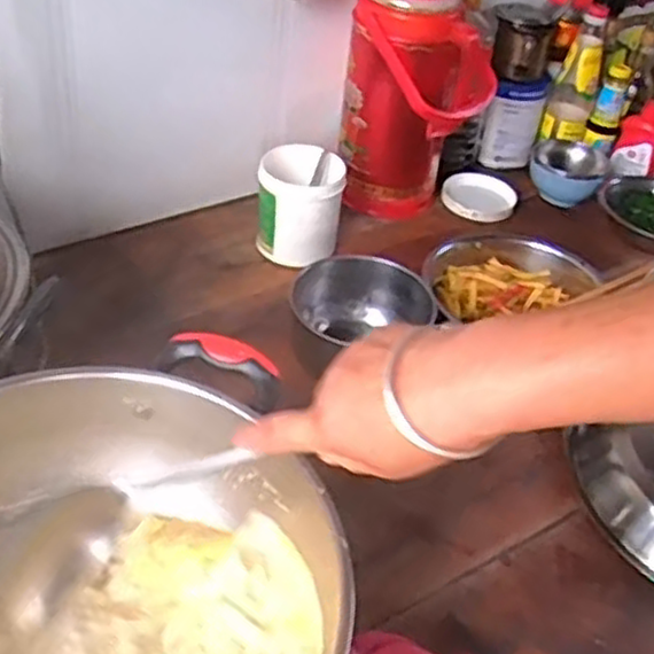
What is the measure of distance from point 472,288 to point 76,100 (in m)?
0.547

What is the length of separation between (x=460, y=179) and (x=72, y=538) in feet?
3.250

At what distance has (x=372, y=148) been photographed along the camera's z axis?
1.190 metres

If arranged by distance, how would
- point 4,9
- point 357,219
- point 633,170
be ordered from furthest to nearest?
point 633,170, point 357,219, point 4,9

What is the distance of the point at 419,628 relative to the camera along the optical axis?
0.734 meters

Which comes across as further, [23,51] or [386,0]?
[386,0]

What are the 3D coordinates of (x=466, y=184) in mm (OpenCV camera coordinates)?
(235, -242, 1363)

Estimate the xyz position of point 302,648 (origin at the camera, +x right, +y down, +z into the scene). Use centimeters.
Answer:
(-1.6, 20.8, 56.0)

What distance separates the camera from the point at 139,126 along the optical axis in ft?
3.521

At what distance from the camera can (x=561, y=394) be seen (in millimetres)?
365

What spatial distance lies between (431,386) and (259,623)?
0.277 m

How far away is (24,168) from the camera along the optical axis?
0.988 m

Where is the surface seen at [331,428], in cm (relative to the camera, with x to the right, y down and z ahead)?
(0.2, 5.0, 41.7)

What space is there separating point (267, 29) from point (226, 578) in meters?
0.744

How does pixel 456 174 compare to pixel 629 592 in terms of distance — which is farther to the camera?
pixel 456 174

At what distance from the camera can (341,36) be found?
3.728ft

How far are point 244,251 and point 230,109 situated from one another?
0.202 metres

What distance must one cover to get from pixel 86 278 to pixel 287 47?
41.3cm

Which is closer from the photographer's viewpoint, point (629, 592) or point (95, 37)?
point (629, 592)

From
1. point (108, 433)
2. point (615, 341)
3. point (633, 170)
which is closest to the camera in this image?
point (615, 341)

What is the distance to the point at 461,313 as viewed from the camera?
1056mm

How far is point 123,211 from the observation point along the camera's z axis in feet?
3.706

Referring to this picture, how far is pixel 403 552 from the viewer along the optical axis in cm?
79.6
